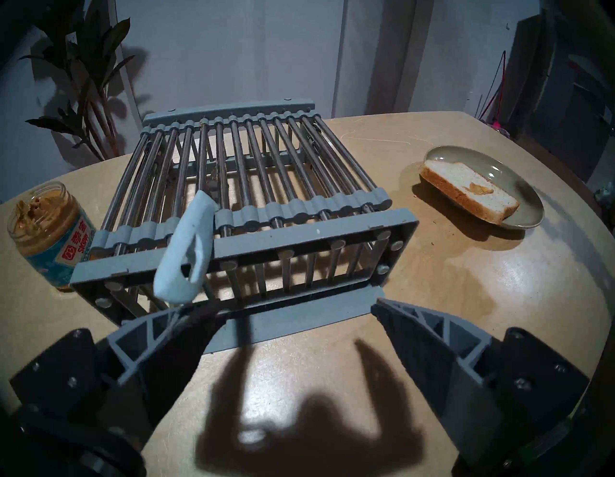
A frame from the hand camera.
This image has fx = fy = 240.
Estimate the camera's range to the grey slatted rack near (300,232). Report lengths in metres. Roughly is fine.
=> 0.14 metres
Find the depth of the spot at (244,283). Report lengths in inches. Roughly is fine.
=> 8 inches
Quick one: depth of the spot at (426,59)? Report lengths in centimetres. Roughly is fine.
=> 161 centimetres
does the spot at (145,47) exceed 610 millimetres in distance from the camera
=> yes
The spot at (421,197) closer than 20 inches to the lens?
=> yes
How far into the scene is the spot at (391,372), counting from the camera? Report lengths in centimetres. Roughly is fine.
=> 17 centimetres
